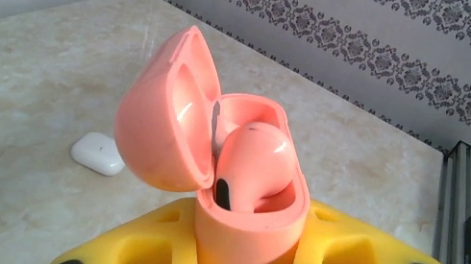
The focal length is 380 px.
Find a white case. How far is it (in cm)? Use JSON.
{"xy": [97, 154], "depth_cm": 40.8}
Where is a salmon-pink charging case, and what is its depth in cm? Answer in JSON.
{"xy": [248, 233], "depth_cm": 6.2}
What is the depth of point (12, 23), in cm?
59.6
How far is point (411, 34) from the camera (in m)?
0.679
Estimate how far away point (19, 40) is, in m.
0.566
